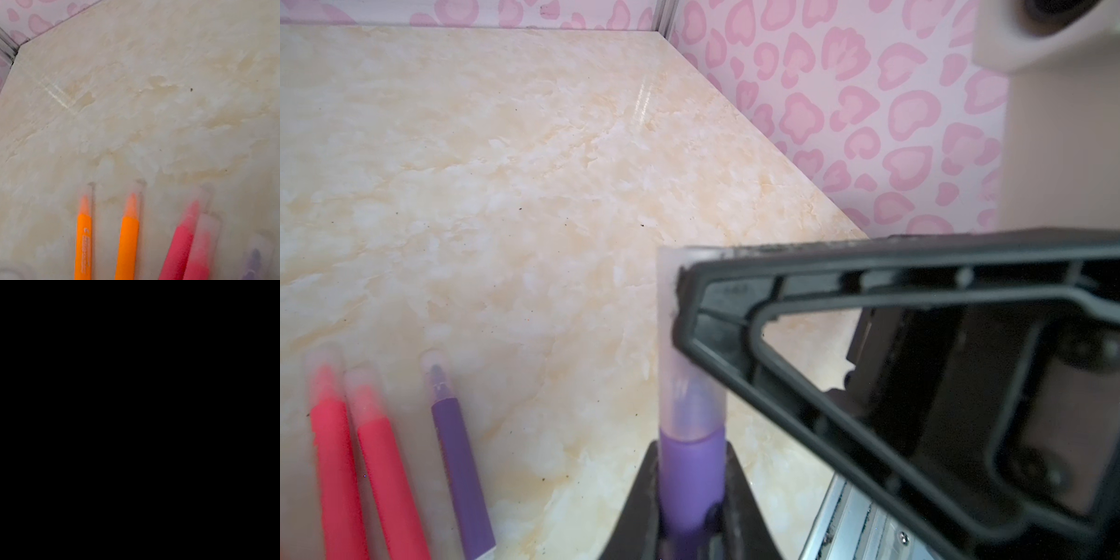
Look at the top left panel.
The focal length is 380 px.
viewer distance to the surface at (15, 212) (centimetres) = 50.4
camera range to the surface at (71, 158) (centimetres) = 49.8
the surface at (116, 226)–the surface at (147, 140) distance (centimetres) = 9.2
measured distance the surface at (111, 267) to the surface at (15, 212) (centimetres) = 18.3
